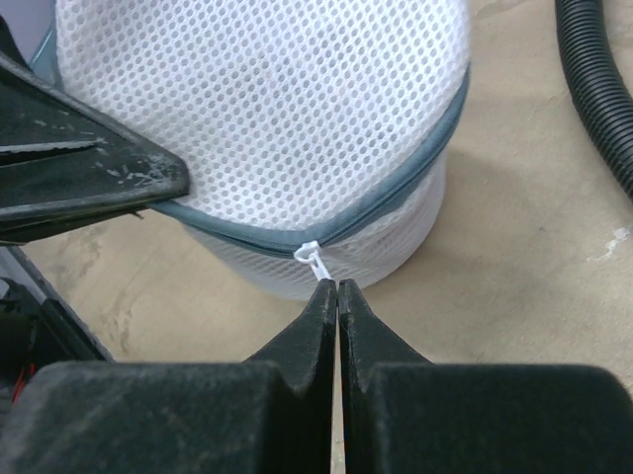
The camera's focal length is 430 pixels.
**Depth reading at the spot at (x=491, y=297), in cm? Spell it out.**
Twenty-three centimetres.

**If you stretched a string from the spot at (x=461, y=167) straight to the spot at (x=349, y=140), how long would it be, in cm? Spell it out.**
Thirteen centimetres.

**Give me the depth of the spot at (x=461, y=167). Give it in cm. Spell it out.**
Twenty-six centimetres.

**Looking at this photo, is the spot at (x=349, y=140) or the spot at (x=583, y=276) farther from where the picture was taken?**
The spot at (x=583, y=276).

**Let me check the distance from the spot at (x=583, y=276) to the spot at (x=109, y=114). Give it in cm. Spell it out.**
Twenty-two centimetres.

**does the spot at (x=53, y=67) sit further than 10 centimetres away from the lens
(yes/no)**
Yes.

**More than 7.2 centimetres between the camera and the spot at (x=196, y=197)? (yes/no)**
Yes.

